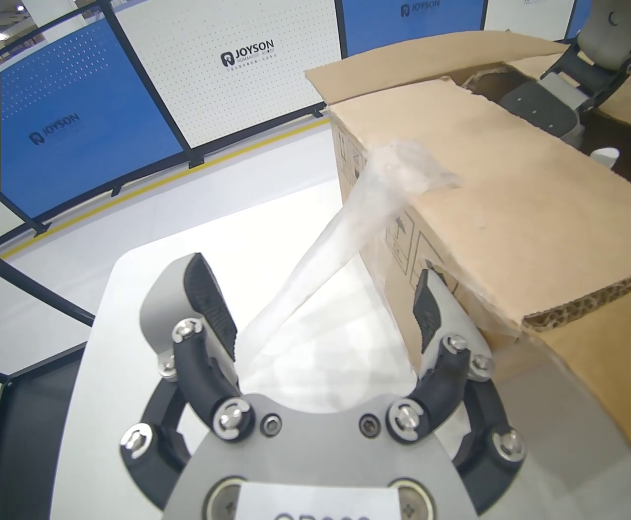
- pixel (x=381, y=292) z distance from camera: 0.25 meters
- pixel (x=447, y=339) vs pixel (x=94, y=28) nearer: pixel (x=447, y=339)
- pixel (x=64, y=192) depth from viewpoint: 1.71 meters
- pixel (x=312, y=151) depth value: 1.73 meters
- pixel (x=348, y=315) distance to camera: 0.26 meters
